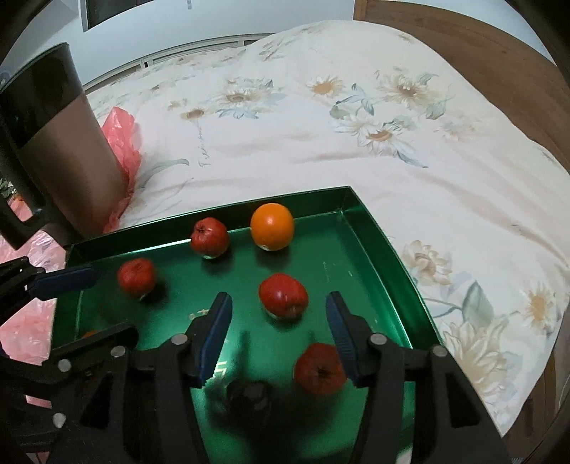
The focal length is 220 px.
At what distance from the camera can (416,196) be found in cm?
22.2

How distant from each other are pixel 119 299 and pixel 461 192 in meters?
0.42

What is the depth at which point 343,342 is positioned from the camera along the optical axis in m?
0.08

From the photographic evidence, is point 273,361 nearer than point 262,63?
Yes

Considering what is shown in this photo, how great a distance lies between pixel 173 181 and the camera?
0.23 metres

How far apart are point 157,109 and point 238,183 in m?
0.36

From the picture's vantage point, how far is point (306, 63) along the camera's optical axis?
438 mm

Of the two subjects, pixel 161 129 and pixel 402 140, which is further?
pixel 161 129

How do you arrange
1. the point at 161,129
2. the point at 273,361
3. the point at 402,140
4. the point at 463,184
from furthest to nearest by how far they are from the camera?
the point at 161,129
the point at 402,140
the point at 463,184
the point at 273,361

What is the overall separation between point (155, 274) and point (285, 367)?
0.13 meters

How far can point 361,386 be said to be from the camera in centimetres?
6.3

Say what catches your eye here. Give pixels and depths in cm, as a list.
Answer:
- red apple (319, 368): 10.2 cm

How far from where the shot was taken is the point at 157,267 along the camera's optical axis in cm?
17.3

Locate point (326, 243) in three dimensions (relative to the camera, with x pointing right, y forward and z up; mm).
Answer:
(43, 194, -4)

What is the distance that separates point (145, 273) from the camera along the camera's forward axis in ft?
0.47

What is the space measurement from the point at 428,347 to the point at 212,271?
180 millimetres

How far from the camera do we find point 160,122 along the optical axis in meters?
0.33

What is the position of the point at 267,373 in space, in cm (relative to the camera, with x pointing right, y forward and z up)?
(-0.8, 12.7, -9.0)
